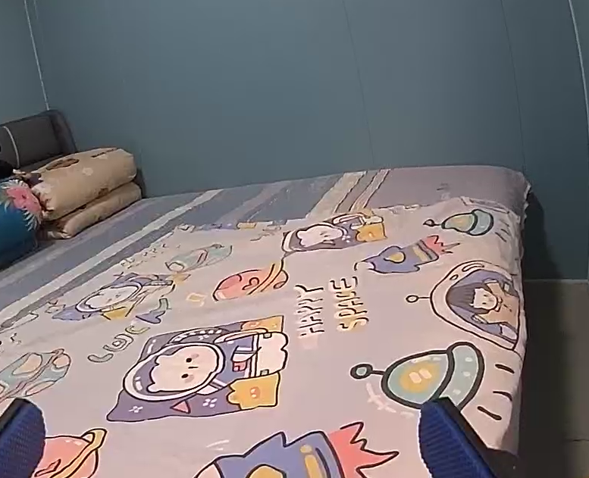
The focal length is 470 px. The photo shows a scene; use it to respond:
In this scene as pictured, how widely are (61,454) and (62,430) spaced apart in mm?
59

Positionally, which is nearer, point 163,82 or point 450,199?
point 450,199

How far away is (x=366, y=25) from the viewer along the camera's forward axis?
1.627 m

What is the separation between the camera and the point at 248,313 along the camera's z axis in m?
0.824

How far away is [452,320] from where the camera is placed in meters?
0.665

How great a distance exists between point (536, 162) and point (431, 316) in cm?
116.7

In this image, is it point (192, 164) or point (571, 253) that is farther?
point (192, 164)

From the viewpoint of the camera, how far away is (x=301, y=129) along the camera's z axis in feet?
6.217

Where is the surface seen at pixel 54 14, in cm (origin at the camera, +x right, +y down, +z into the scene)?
(-133.4, -133.8, 220.9)

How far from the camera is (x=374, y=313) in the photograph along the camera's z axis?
73.2 cm

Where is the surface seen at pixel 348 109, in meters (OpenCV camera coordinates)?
(0.219, -0.509, 1.784)

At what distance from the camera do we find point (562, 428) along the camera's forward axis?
949 millimetres

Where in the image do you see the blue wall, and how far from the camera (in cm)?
(310, 42), 174.2 cm

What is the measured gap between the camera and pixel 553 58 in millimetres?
1379

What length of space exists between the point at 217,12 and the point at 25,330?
1.542 metres

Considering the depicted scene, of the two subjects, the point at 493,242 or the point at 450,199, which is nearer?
the point at 493,242

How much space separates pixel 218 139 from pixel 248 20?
0.560 m

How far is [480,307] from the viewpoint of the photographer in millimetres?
692
